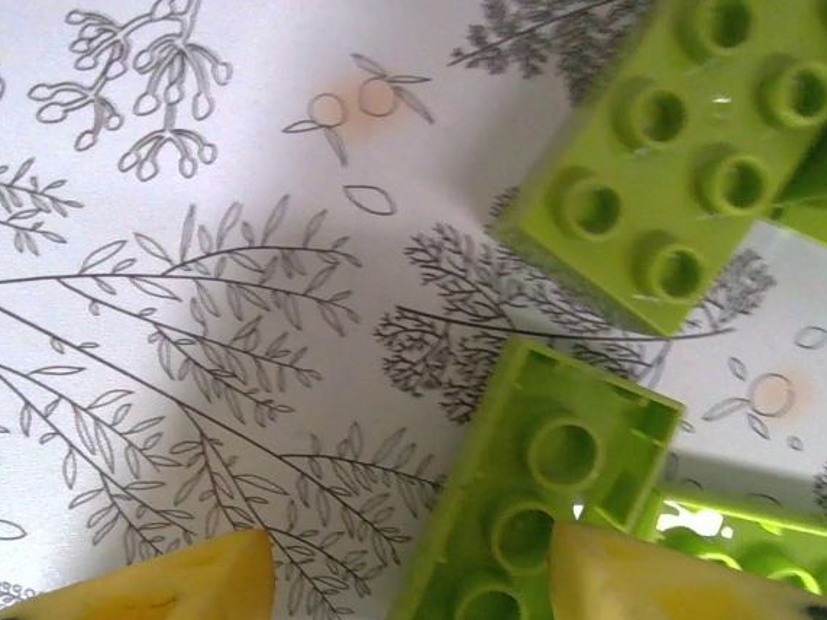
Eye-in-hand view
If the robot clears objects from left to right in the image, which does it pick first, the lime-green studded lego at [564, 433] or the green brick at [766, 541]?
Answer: the lime-green studded lego
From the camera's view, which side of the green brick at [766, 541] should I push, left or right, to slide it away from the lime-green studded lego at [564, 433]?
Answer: left
